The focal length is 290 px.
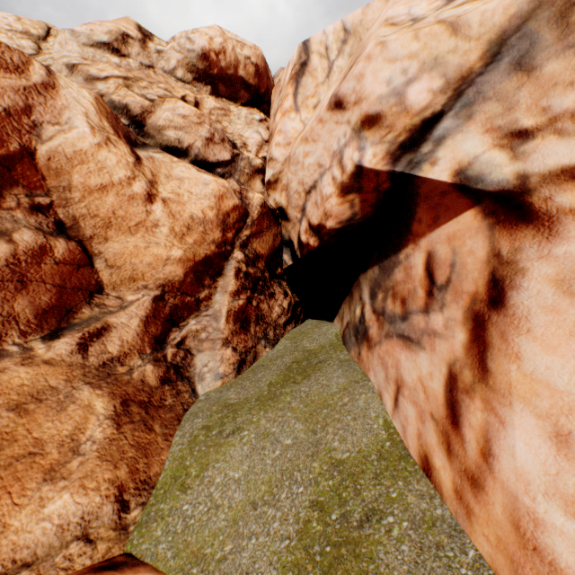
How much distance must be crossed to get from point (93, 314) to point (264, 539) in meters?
5.35

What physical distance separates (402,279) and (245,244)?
4.36 m

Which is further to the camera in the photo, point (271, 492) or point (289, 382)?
point (289, 382)

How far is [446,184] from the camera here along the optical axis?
3926mm

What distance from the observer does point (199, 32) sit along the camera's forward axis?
889 cm

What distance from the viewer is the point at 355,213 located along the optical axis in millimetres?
6082

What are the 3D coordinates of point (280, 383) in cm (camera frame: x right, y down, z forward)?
(-17, 246, 738)

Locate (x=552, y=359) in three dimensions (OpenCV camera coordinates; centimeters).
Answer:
(251, 69, 273)

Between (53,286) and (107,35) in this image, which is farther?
(107,35)

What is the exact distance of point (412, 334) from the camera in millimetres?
4957

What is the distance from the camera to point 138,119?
724 centimetres

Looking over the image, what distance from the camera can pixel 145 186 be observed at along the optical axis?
6.09m

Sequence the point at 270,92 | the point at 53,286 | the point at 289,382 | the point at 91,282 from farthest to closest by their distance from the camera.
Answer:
the point at 270,92 → the point at 289,382 → the point at 91,282 → the point at 53,286

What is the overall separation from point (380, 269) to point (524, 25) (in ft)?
13.7

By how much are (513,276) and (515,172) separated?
3.88 ft

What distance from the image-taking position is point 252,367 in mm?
8883

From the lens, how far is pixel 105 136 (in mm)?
5633

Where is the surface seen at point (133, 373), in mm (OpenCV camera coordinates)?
(-3454, 1924, 6445)

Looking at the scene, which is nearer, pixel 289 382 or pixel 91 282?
pixel 91 282

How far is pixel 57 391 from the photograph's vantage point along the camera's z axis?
513cm

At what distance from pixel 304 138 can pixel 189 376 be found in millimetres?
6709

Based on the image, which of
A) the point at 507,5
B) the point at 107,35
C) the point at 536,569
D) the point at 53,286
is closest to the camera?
the point at 536,569

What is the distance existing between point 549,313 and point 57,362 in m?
7.42
